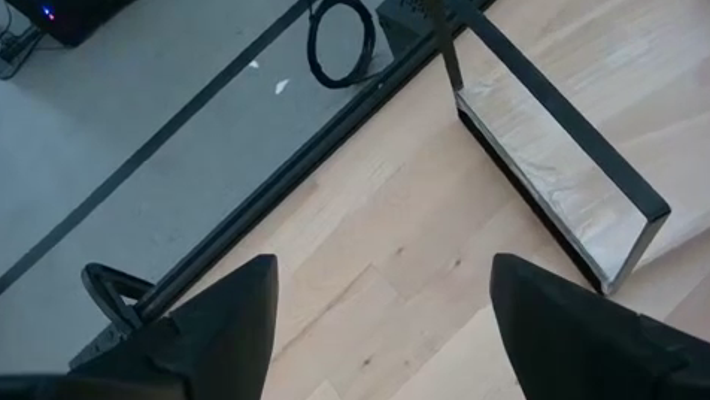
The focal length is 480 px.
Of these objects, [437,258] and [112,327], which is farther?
[112,327]

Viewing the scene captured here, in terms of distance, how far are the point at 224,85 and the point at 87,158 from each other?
63.3 cm

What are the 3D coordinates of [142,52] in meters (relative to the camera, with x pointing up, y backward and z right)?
(0.617, -1.994, -0.893)

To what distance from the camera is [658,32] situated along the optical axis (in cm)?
39.5

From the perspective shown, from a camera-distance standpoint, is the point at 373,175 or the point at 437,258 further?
the point at 373,175

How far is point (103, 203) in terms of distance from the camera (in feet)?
5.71

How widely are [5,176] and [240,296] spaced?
2.41 metres

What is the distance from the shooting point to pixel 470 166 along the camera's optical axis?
44.0 centimetres

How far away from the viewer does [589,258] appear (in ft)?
1.12

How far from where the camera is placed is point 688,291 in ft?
1.15

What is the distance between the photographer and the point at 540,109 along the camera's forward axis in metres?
0.40

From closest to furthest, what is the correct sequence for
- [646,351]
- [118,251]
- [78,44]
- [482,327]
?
[646,351] < [482,327] < [118,251] < [78,44]

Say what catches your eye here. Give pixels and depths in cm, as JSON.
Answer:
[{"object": "shelf", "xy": [551, 167], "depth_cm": 37.5}]

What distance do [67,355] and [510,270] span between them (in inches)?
70.70

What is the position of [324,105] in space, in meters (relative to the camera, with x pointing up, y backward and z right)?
(0.309, -1.575, -0.101)

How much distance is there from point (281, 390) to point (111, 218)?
1511 millimetres

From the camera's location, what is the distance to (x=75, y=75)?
2095 mm

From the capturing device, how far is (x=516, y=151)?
388 millimetres
